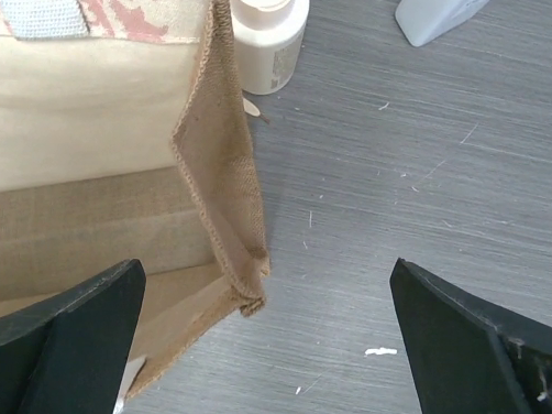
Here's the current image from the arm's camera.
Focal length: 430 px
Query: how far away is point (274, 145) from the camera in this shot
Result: 0.434 m
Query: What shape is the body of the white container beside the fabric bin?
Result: Roughly cylindrical
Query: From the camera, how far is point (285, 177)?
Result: 0.434 m
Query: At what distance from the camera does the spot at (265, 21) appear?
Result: 0.299 m
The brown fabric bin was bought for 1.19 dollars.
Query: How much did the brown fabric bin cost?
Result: The brown fabric bin cost 1.19 dollars.
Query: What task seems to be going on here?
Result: Possibly handling items around a fabric bin
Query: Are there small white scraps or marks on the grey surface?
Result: Yes, a few small white bits and marks are scattered on the grey surface.
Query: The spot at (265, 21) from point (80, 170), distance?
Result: 0.206 m
